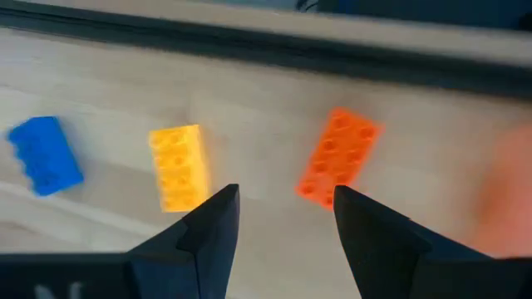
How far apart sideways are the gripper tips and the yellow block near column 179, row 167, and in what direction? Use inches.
2.9 inches to the left.

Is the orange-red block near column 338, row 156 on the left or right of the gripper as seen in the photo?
Right.

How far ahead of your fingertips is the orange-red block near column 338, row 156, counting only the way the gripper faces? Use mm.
About 65 millimetres.

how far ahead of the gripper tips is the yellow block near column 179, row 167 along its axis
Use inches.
About 3.4 inches.

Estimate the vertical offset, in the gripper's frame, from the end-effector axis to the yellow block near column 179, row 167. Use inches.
1.1 inches down.

